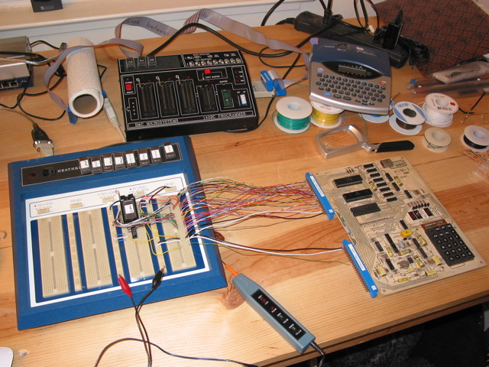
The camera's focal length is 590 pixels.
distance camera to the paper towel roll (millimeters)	939
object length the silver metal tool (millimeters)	167
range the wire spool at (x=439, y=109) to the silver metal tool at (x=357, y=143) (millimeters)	164
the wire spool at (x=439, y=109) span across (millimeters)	60
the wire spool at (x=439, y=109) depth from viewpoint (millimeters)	1034
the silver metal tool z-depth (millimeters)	1002
